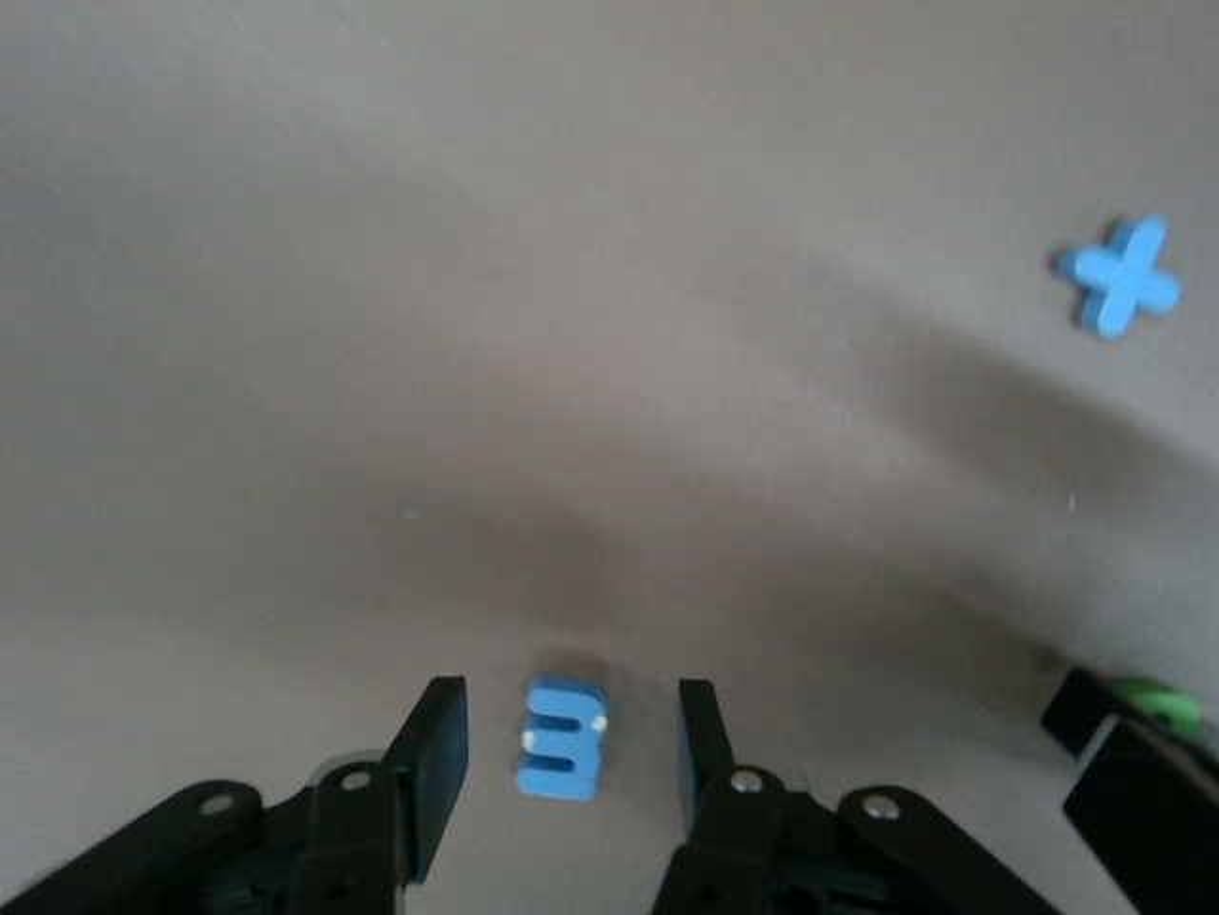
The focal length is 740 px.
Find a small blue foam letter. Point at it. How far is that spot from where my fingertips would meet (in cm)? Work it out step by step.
Where the fingertips would meet: at (569, 745), depth ≈ 16.4 cm
Small blue foam letter: at (564, 729), depth ≈ 21.7 cm
Ahead = object depth - fingertip depth = 21.7 - 16.4 = 5.3 cm
Right of the fingertips ≈ -0.5 cm
Down from the fingertips ≈ 1.5 cm
Total distance = √(ahead² + right² + down²) = √(5.3² + (-0.5)² + 1.5²) = 5.5 cm
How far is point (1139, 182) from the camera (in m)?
0.193
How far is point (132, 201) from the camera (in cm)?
18.8
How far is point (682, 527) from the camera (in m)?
0.211
